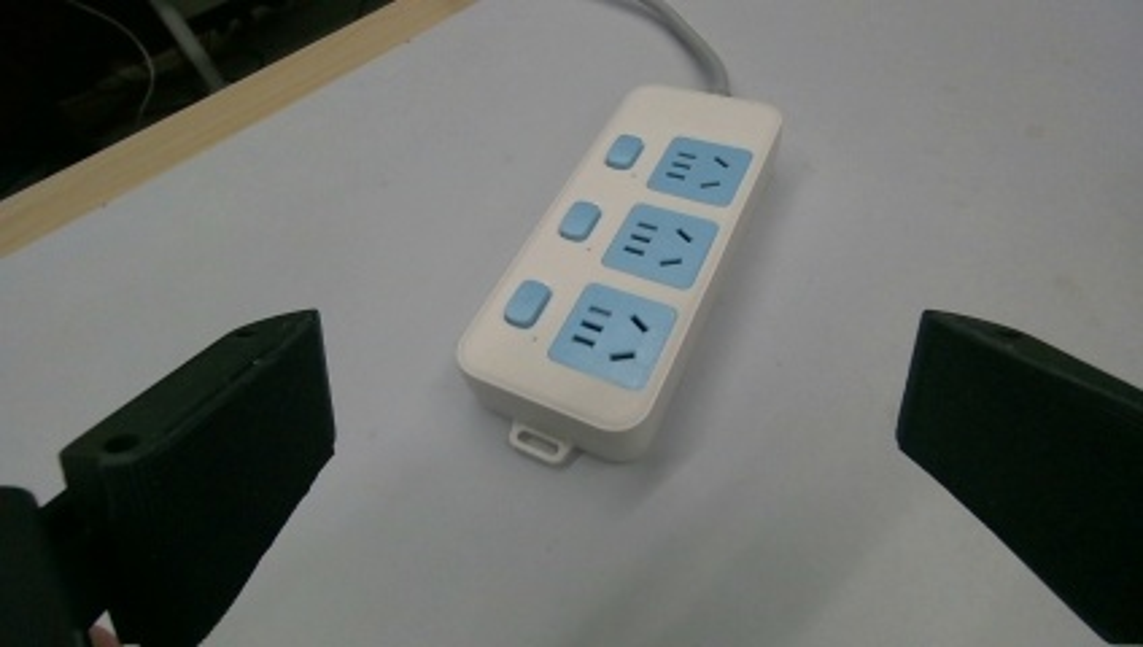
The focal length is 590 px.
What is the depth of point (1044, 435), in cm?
7.2
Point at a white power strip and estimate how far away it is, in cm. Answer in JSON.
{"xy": [578, 341], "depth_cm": 19.6}
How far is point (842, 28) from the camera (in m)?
0.322
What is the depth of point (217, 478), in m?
0.067
